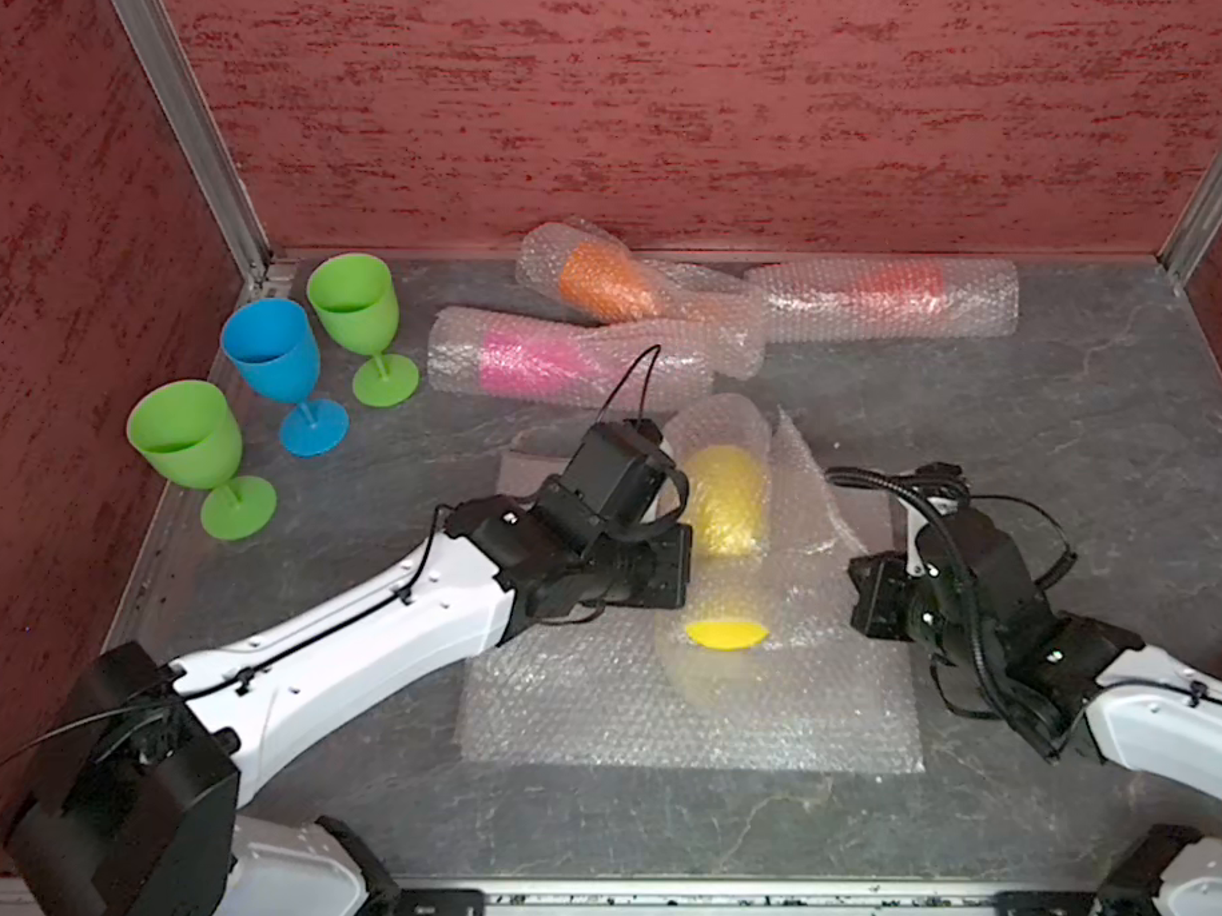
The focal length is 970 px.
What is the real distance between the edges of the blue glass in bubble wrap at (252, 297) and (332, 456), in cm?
19.4
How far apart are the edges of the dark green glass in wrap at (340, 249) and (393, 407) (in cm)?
19.7
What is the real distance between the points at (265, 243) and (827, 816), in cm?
95.5
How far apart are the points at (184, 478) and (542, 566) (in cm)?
48.4
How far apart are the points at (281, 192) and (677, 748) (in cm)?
80.6
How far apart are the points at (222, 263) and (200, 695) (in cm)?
88.1
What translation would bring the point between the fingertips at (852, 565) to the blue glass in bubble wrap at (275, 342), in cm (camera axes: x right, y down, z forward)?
-56.3, -20.3, 9.8
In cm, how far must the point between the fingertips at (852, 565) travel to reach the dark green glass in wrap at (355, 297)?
58.0
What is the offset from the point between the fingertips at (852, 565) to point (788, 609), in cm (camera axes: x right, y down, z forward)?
-6.2, 3.1, -3.2
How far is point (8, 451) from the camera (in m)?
0.814
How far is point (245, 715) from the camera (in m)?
0.446
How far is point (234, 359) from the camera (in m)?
0.929
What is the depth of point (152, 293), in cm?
104.3
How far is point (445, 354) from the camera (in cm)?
103.7
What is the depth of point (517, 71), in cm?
104.8
